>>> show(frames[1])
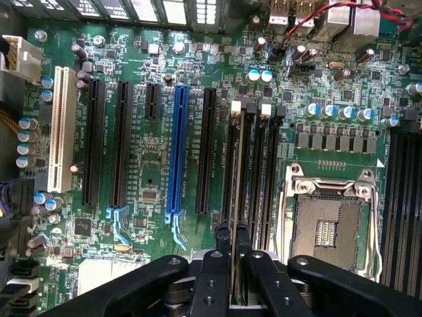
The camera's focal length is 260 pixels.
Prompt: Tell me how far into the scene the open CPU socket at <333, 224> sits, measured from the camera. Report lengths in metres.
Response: 0.196 meters

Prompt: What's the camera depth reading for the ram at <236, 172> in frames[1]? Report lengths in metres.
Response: 0.191 meters

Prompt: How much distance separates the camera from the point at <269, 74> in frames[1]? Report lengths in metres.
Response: 0.185 meters

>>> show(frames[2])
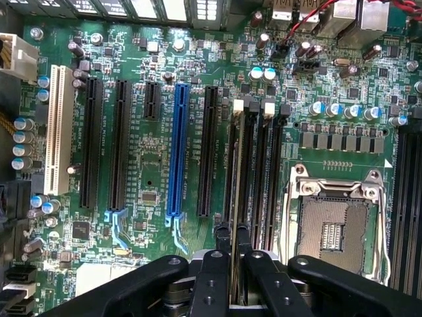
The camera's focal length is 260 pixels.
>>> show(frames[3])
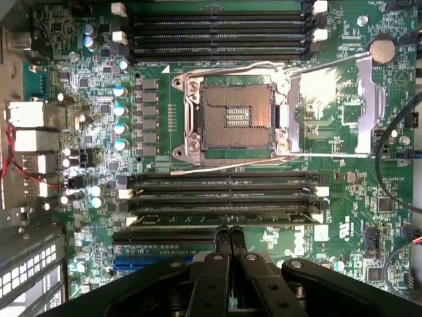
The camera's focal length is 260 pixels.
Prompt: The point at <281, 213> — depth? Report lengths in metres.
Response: 0.208 meters

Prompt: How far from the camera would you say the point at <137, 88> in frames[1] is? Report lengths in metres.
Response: 0.191 meters

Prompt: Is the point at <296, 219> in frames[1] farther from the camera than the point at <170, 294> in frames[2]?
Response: Yes

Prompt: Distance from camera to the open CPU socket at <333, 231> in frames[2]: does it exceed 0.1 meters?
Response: Yes

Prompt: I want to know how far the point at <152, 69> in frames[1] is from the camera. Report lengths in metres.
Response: 0.191 meters

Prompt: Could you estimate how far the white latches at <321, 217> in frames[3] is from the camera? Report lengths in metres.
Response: 0.193 meters

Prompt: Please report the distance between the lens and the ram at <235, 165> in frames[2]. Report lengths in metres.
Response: 0.185 meters

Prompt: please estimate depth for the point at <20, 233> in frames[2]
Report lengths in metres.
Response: 0.176 meters

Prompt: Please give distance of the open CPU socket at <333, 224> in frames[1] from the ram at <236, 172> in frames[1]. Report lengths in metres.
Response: 0.085 meters

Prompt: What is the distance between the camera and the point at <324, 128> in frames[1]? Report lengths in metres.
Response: 0.195 meters

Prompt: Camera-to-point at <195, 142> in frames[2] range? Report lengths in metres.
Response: 0.187 meters

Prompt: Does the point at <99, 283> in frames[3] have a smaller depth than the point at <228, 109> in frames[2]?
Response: No

